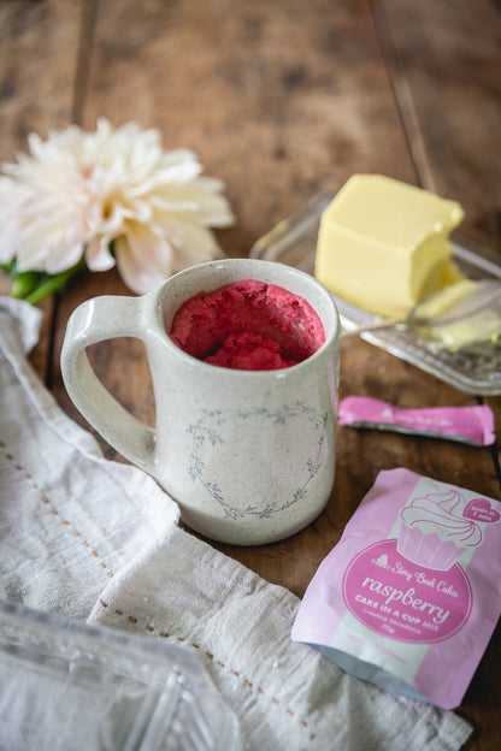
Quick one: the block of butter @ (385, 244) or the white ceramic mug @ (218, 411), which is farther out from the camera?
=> That would be the block of butter.
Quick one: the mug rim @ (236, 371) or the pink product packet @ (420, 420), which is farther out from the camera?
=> That would be the pink product packet.
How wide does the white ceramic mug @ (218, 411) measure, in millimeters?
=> Close to 113 millimeters.
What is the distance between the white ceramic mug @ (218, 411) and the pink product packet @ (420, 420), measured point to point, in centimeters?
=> Somewhere around 16.2 centimeters.
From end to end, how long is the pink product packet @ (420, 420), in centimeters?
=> Somewhere around 8.4 centimeters.
